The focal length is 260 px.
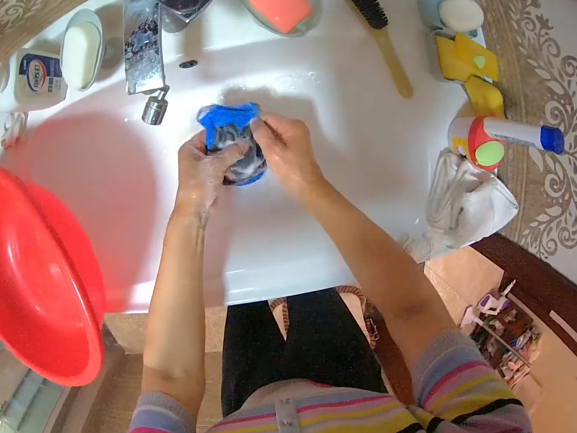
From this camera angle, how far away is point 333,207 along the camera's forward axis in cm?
31.4

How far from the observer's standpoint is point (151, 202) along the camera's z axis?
46.0 centimetres

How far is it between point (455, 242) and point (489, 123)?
0.194 meters

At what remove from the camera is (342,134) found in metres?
0.430

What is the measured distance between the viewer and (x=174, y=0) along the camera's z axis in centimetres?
12.2

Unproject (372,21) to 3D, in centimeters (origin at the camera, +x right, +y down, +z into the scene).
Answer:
(12.3, -26.6, 26.7)

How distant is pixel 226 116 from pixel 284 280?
0.255 meters

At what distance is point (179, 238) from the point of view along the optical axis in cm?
27.7

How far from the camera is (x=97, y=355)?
0.232 meters

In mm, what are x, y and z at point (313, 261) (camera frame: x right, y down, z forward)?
(40, 71, 404)

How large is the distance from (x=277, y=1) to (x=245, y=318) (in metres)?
0.709

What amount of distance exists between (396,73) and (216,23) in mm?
262

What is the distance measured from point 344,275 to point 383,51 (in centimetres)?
34.8

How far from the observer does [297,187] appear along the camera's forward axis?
31.4 cm

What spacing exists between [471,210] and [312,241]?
0.255 m

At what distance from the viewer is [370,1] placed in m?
0.246

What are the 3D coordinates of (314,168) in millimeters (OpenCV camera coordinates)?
(33, -60, 321)

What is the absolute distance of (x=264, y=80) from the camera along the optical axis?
409mm
